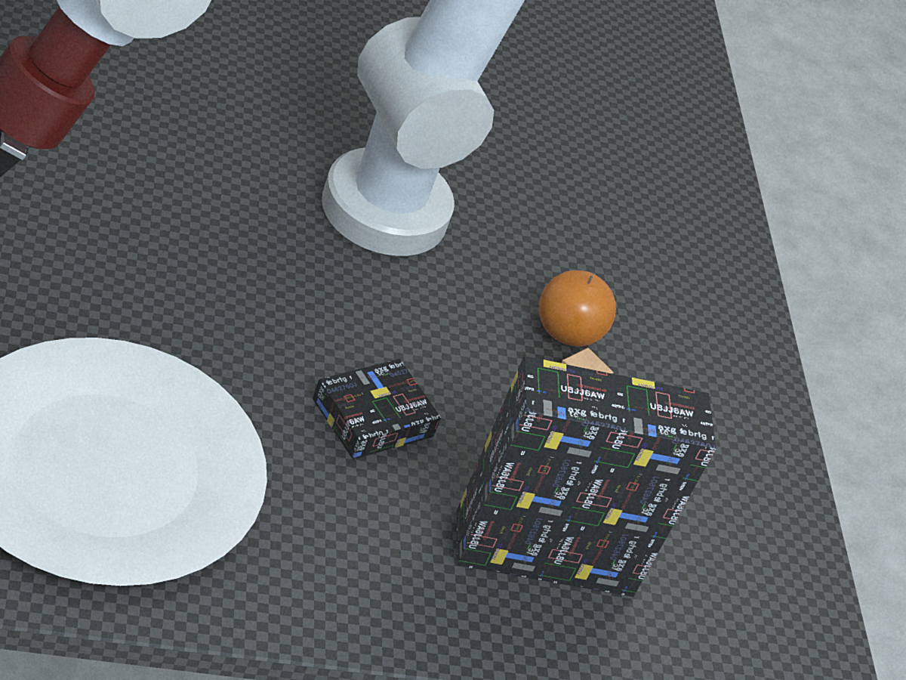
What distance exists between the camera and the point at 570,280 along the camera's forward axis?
72.77 inches

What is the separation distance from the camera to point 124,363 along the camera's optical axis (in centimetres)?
169.1

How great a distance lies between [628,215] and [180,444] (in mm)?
610

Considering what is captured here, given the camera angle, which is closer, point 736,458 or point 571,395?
point 571,395

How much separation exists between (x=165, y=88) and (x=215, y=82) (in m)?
0.06

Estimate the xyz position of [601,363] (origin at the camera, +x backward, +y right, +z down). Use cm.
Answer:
(-182.4, 13.8, 2.2)

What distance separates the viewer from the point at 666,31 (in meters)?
2.31

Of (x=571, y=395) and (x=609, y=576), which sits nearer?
(x=571, y=395)

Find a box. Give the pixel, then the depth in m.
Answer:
(376,408), 1.715 m

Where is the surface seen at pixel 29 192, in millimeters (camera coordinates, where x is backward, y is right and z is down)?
(-1825, -394, -137)

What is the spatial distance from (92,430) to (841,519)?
1681mm

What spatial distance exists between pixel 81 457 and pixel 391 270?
1.315 feet

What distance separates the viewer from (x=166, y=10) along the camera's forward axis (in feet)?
5.18

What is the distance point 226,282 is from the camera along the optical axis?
71.37 inches

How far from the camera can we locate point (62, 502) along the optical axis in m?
1.58

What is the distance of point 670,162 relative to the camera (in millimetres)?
2134

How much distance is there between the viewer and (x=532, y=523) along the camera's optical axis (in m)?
1.61

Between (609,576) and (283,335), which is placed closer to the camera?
(609,576)
